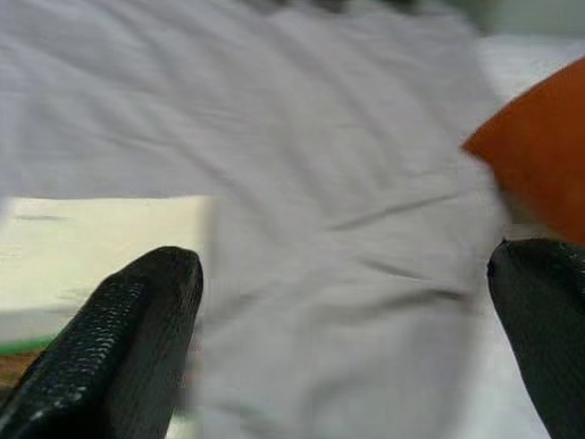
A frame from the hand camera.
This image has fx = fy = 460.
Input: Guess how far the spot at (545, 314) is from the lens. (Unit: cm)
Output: 7.6 centimetres.
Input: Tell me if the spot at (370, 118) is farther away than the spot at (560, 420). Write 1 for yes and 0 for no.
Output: 1
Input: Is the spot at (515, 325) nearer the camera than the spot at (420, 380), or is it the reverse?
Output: The spot at (515, 325).
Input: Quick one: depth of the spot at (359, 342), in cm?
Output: 32.2 centimetres.
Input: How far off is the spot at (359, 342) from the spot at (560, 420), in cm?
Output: 25.6 centimetres.
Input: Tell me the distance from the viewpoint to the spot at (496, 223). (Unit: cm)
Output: 44.9 centimetres.
